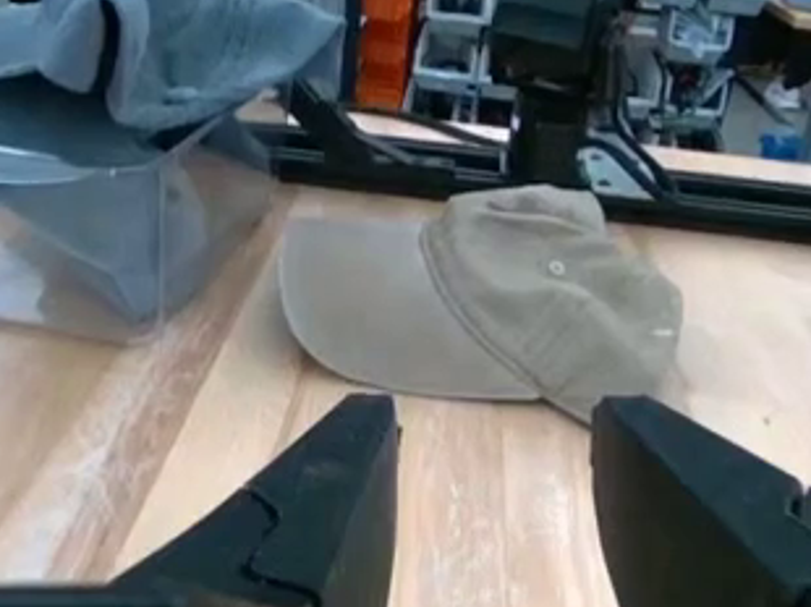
<question>What's the span of the hat at (493, 304) along its longest direction in cm? Leave out the unit.</question>
<answer>20.0</answer>
<question>Find the depth of the hat at (493, 304). Measure in cm. Leave out the unit.</question>
<answer>40.4</answer>
